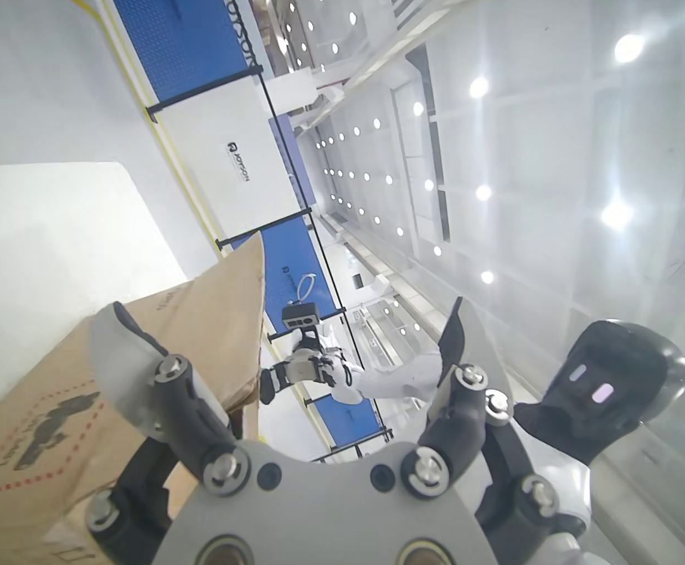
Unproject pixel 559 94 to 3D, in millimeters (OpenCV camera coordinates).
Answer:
(2718, -2357, 3262)

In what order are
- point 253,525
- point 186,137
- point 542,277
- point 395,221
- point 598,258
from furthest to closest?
point 395,221 → point 542,277 → point 598,258 → point 186,137 → point 253,525

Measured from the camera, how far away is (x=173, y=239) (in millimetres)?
1975

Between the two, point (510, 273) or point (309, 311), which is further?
point (510, 273)

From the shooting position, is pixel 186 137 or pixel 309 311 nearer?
pixel 309 311

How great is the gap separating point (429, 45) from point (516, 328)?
534.0 centimetres

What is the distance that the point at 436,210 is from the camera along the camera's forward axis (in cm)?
592.4

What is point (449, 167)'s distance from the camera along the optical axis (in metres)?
5.184

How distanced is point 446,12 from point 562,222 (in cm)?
337.1

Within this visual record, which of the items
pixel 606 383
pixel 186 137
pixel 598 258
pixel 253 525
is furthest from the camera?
pixel 598 258

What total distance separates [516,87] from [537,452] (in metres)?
4.868

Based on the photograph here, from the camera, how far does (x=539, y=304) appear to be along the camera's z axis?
4.591 metres

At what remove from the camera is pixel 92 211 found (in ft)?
1.378

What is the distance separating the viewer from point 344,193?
26.052 ft

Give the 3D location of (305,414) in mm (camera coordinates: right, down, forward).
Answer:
(-536, 1938, 3799)

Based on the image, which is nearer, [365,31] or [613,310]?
[613,310]

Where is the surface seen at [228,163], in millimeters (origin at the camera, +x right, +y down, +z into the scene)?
(-1173, -1231, 2677)

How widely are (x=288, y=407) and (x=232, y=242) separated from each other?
213.8cm

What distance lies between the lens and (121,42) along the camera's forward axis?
2.089m

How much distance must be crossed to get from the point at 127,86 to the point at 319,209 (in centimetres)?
593.5

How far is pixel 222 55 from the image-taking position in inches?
90.66

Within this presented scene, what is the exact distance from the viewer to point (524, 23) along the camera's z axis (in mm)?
3221

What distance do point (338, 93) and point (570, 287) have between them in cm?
603.4
